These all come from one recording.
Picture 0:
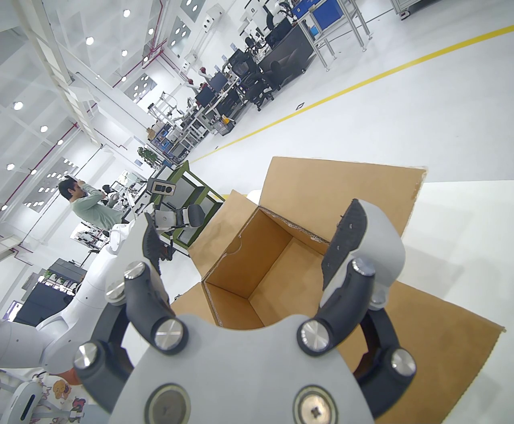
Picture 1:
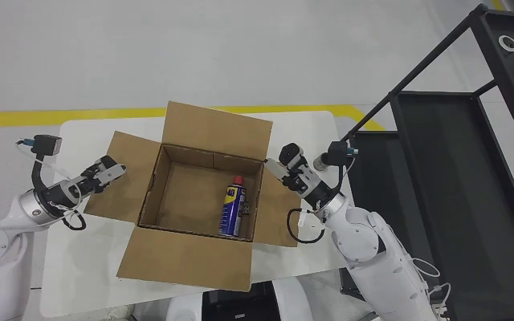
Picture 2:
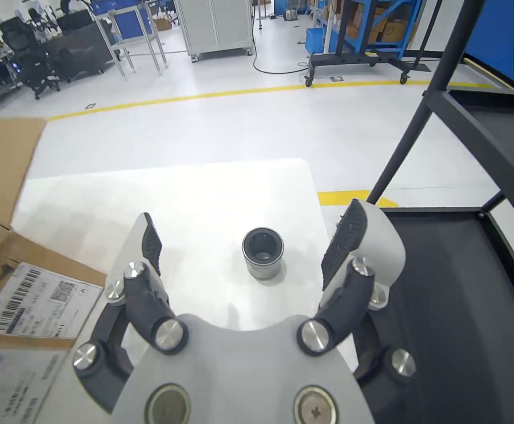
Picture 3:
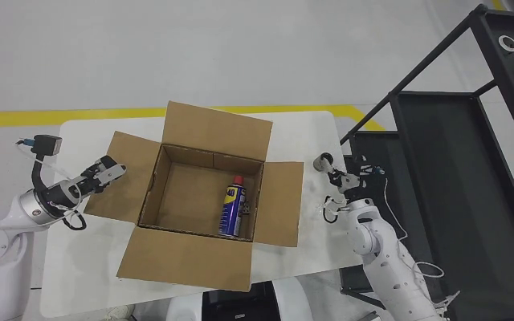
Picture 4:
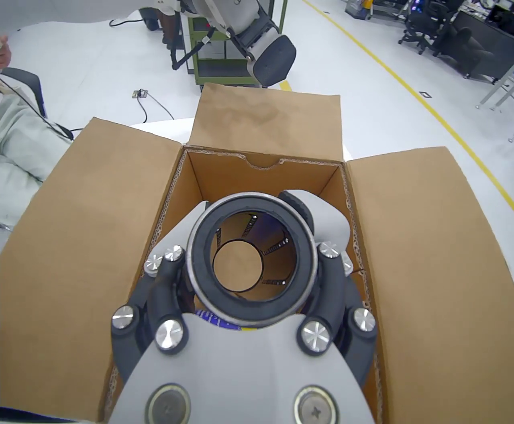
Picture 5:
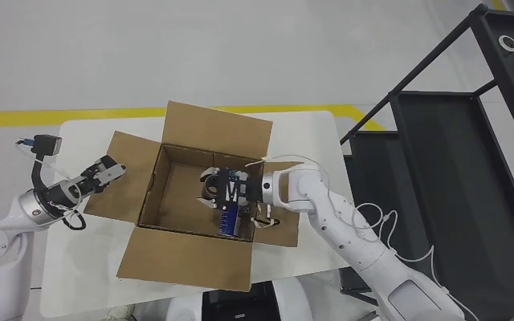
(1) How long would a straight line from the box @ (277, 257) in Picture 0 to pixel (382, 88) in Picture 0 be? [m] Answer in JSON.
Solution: {"estimate_m": 2.20}
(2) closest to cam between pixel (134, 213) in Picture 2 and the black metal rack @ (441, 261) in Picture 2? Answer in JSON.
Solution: {"estimate": "pixel (134, 213) in Picture 2"}
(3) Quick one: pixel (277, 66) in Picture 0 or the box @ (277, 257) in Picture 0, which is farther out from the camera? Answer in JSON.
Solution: {"estimate": "pixel (277, 66) in Picture 0"}
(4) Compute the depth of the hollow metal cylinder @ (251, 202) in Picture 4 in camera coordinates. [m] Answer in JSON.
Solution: {"estimate_m": 0.09}
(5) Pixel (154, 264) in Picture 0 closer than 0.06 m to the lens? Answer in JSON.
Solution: {"estimate": false}
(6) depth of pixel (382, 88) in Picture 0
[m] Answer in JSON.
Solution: {"estimate_m": 1.79}
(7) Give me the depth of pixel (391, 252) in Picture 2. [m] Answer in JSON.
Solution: {"estimate_m": 0.08}
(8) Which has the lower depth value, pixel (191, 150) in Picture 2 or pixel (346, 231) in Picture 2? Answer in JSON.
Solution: {"estimate": "pixel (346, 231) in Picture 2"}
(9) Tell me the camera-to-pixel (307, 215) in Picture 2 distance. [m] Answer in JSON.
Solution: {"estimate_m": 0.33}
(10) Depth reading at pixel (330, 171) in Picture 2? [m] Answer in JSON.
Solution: {"estimate_m": 1.25}
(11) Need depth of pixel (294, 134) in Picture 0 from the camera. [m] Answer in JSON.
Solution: {"estimate_m": 2.51}
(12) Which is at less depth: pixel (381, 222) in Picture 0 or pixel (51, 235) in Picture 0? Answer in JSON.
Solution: {"estimate": "pixel (381, 222) in Picture 0"}
